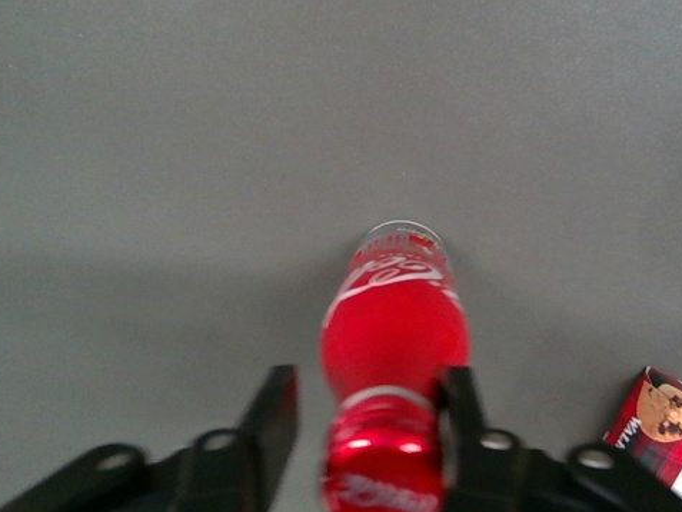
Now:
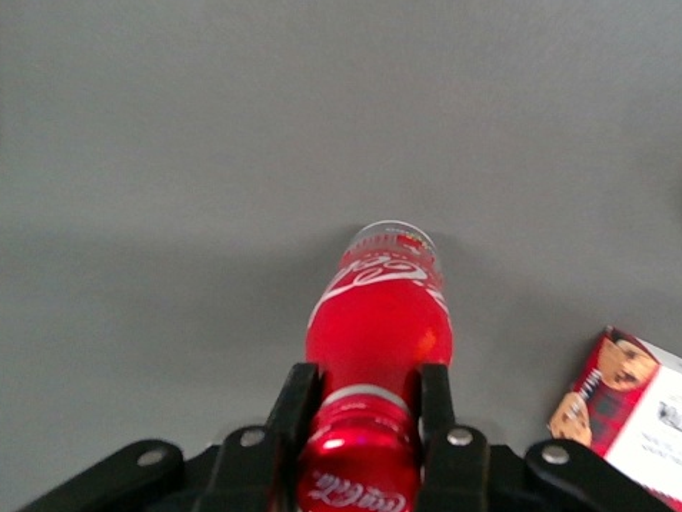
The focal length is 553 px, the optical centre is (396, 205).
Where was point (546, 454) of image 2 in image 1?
on the gripper
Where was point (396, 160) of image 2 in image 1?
[408, 175]
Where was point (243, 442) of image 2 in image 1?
on the gripper
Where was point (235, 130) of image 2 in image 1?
[228, 140]
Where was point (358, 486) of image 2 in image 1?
moved
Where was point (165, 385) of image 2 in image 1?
[143, 427]
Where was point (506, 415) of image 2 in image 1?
hidden
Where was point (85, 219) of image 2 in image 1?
[59, 237]
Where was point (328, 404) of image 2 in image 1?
moved
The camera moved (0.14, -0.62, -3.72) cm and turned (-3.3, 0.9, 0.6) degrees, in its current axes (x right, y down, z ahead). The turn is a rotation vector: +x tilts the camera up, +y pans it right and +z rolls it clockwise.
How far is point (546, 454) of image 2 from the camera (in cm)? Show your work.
Match in image 1: it moves with the camera, so can't triangulate
Depth ≈ 10.2 cm
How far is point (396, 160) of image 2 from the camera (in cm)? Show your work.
Match in image 1: (408, 175)
Lens distortion: small
With the camera's turn undone = (408, 175) rotated by (3.3, -0.9, -0.6) degrees = (399, 143)
Shift in y = 143 - 160 = -17 px
Pixels from centre = 143 - 205 = -62 px
Depth = (focal length · move down - pixels from centre · move ahead) / shift = (553 · (-0.62) - (-62) · (-3.72)) / (-17) = (-342.86 - 230.64) / (-17) = -573.5 / (-17) = 33.7 cm
